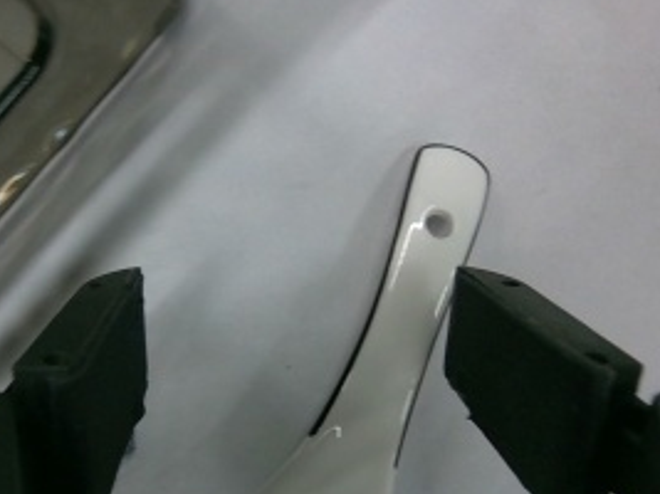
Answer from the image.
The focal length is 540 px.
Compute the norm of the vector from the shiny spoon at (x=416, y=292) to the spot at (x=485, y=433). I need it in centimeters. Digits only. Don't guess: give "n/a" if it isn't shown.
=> 4.1
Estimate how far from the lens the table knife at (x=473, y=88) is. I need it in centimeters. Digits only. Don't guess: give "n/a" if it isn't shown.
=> n/a
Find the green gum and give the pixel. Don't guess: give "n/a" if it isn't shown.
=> n/a
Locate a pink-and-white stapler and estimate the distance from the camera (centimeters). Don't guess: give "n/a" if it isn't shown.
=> n/a
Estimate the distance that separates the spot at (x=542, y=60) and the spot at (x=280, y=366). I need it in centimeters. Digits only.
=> 9.3
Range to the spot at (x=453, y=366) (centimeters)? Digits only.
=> 10.0
